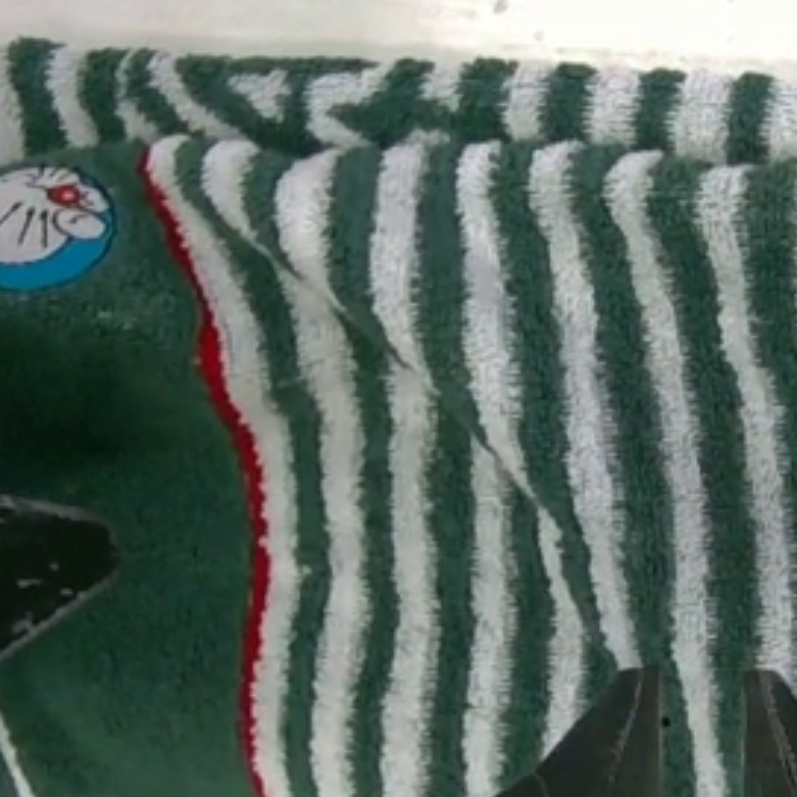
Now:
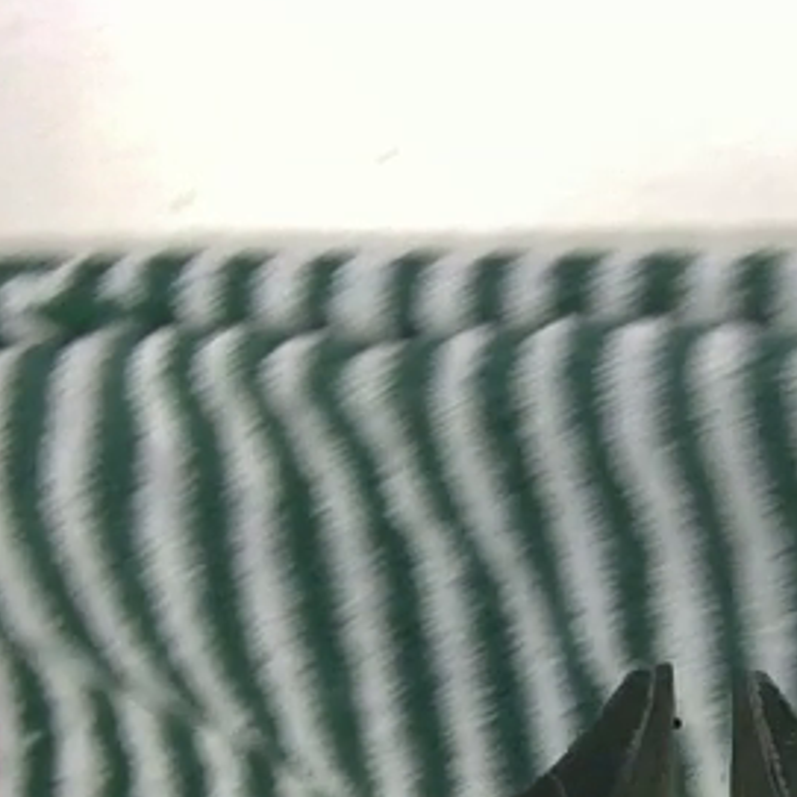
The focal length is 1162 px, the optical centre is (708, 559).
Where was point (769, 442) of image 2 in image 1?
out of view
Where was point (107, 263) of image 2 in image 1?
[419, 68]
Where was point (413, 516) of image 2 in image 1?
[742, 353]
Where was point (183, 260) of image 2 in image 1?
[499, 70]
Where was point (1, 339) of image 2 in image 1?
[315, 140]
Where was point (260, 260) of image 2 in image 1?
[583, 74]
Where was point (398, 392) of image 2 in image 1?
[744, 217]
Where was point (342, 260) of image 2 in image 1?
[671, 79]
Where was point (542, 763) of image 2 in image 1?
on the gripper
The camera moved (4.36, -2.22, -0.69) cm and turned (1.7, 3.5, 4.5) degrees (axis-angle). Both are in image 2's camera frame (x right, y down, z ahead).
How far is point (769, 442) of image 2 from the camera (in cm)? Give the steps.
In image 1: out of view, so can't triangulate
Depth ≈ 18.1 cm
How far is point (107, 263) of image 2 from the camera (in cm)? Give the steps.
In image 1: (419, 68)
Lens distortion: too large to triangulate
Depth ≈ 22.3 cm
